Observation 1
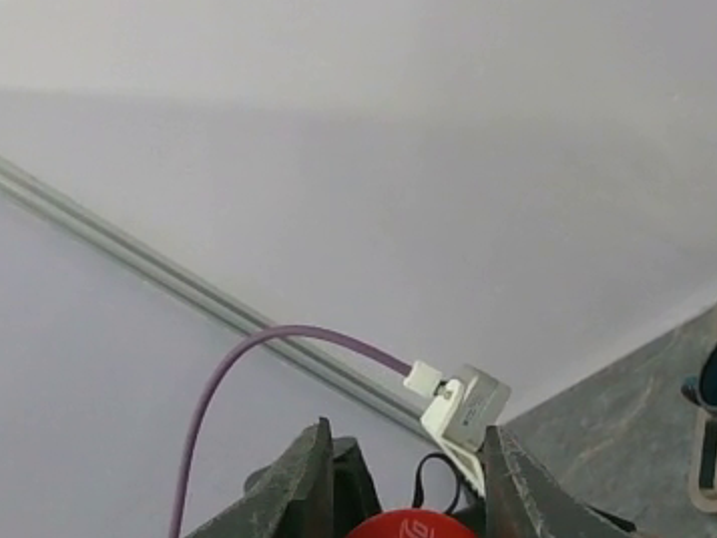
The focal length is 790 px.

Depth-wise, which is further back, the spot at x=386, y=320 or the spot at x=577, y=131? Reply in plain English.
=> Comparing the spot at x=386, y=320 with the spot at x=577, y=131, the object at greater depth is the spot at x=386, y=320.
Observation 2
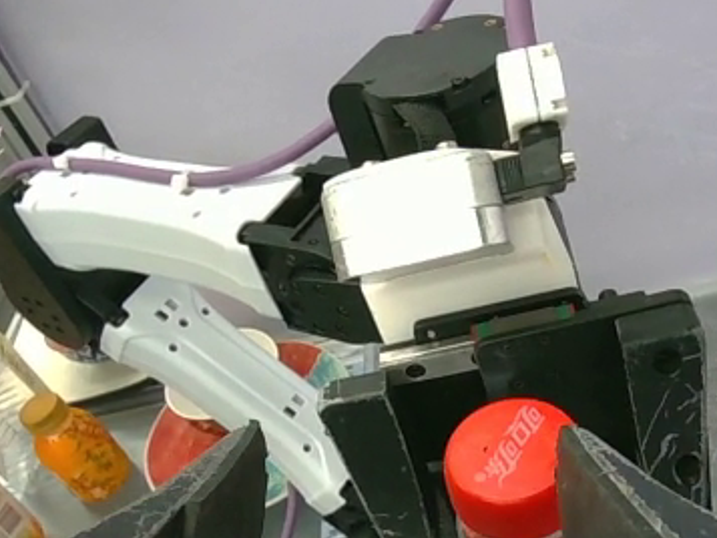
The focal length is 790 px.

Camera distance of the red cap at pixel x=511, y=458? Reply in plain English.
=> The distance between the lens and the red cap at pixel x=511, y=458 is 6.0 in.
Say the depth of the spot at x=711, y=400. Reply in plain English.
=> The distance between the lens and the spot at x=711, y=400 is 25.9 in.
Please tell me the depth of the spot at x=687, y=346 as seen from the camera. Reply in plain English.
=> The distance between the lens and the spot at x=687, y=346 is 7.7 in.
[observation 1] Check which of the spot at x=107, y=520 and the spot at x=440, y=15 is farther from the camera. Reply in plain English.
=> As for the spot at x=107, y=520 and the spot at x=440, y=15, the farther away is the spot at x=107, y=520.
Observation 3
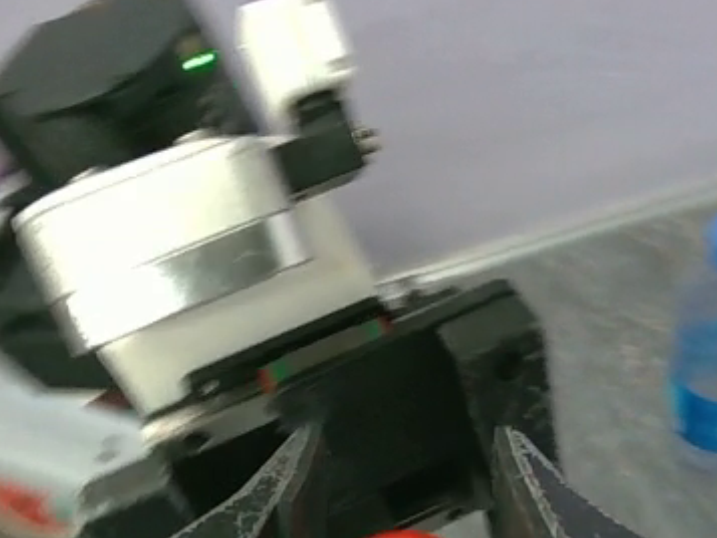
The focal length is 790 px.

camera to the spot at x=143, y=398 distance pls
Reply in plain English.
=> The distance from the camera to the spot at x=143, y=398 is 7.1 in.
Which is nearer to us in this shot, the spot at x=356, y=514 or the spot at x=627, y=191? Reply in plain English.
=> Comparing the spot at x=356, y=514 with the spot at x=627, y=191, the nearer to the camera is the spot at x=356, y=514.
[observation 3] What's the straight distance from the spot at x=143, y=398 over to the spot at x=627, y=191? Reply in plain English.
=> The vector from the spot at x=143, y=398 to the spot at x=627, y=191 has a length of 26.3 in.
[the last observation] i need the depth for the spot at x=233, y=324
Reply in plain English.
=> From the lens, the spot at x=233, y=324 is about 7.0 in away.
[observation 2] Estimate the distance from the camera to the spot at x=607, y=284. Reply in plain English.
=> The depth at the spot at x=607, y=284 is 32.9 in.
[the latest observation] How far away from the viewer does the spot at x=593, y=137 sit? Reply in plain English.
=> Measured from the camera, the spot at x=593, y=137 is 28.0 in away.
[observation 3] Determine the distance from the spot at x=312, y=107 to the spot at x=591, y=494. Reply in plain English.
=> As the crow flies, the spot at x=312, y=107 to the spot at x=591, y=494 is 18.5 in.
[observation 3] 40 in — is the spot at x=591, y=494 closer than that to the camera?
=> Yes.
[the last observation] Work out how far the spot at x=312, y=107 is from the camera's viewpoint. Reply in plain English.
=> From the lens, the spot at x=312, y=107 is about 5.8 in away.
